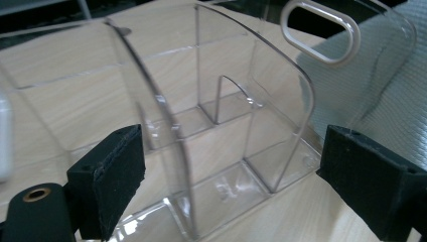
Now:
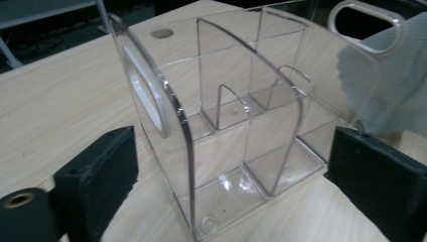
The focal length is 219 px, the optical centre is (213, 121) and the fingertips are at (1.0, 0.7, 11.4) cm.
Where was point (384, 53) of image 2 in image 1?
[339, 63]
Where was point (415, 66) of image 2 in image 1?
[372, 78]
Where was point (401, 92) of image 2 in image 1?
[359, 108]
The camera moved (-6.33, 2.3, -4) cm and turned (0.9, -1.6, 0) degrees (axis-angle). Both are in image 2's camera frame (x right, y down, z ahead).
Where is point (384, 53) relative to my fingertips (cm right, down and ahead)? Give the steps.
Same point in image 1: (339, 63)
Lens distortion: small
Corrected for the turn = (339, 63) rotated by (-0.9, 1.6, 0) degrees = (347, 66)
Shift in x = 347 - 384 = -37 px
Pixels from centre = 347 - 213 = 134 px
Depth = (focal length · move right - pixels from centre · move ahead) / shift = (219 · (-6.33) - 134 · (-4)) / (-37) = (-1386.27 - (-536)) / (-37) = -850.27 / (-37) = 23.0 cm
Right of the camera ≈ 18.1 cm
Down from the camera ≈ -7.2 cm
Offset = (right, down, depth) - fingertips = (18.1, -7.2, 23.0) - (1.0, 0.7, 11.4) = (17.1, -7.9, 11.6) cm
Between the fingers? no
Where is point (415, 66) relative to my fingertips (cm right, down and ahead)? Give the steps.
Same point in image 1: (372, 78)
Lens distortion: small
Corrected for the turn = (372, 78) rotated by (-0.9, 1.6, 0) degrees = (381, 81)
Shift in x = 381 - 415 = -34 px
Pixels from centre = 381 - 213 = 168 px
Depth = (focal length · move right - pixels from centre · move ahead) / shift = (219 · (-6.33) - 168 · (-4)) / (-34) = (-1386.27 - (-672)) / (-34) = -714.27 / (-34) = 21.0 cm
Right of the camera ≈ 19.5 cm
Down from the camera ≈ -5.4 cm
Offset = (right, down, depth) - fingertips = (19.5, -5.4, 21.0) - (1.0, 0.7, 11.4) = (18.5, -6.1, 9.6) cm
Between the fingers? no
